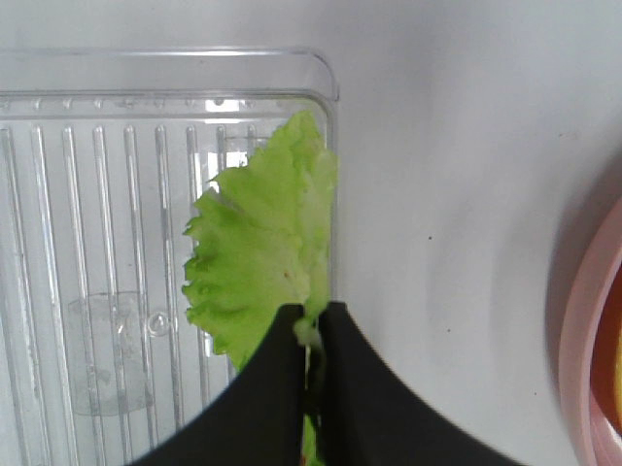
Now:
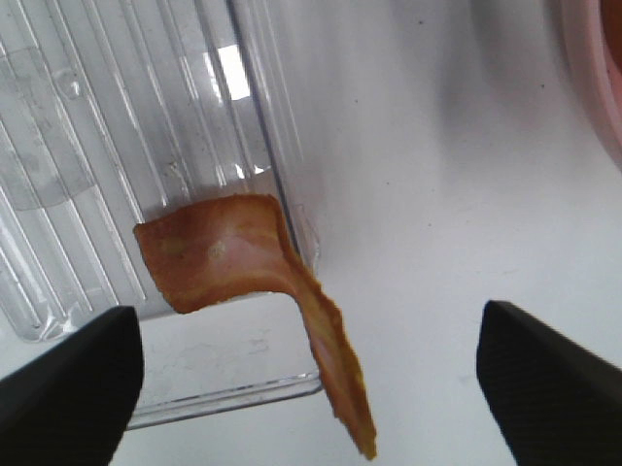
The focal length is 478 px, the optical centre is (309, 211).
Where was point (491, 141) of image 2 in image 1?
[490, 429]
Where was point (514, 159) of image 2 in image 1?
[507, 448]
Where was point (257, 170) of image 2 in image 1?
hidden
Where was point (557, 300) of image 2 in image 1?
out of view
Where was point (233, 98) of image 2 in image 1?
hidden
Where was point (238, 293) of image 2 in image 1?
out of view
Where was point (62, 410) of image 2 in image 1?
on the gripper
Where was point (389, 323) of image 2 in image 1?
out of view
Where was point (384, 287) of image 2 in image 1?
out of view
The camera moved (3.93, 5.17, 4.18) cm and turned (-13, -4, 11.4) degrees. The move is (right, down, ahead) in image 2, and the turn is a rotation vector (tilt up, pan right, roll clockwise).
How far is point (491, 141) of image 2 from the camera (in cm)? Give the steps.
In image 1: (490, 429)
Lens distortion: small
With the camera's turn undone = (490, 429) rotated by (13, 4, -11.4) degrees = (544, 273)
Disparity in y = 273 − 141 = 132 px
Pixels from centre = 273 − 211 = 62 px
Depth = (focal length × move down − pixels from centre × move ahead) / disparity = (478 × 5.17 − 62 × 4.18) / 132 = (2471.26 − 259.16) / 132 = 2212.1 / 132 = 16.8 cm
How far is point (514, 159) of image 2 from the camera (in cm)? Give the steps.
In image 1: (507, 448)
Lens distortion: small
With the camera's turn undone = (507, 448) rotated by (13, 4, -11.4) degrees = (562, 287)
Disparity in y = 287 − 159 = 128 px
Pixels from centre = 287 − 211 = 76 px
Depth = (focal length × move down − pixels from centre × move ahead) / disparity = (478 × 5.17 − 76 × 4.18) / 128 = (2471.26 − 317.68) / 128 = 2153.58 / 128 = 16.8 cm
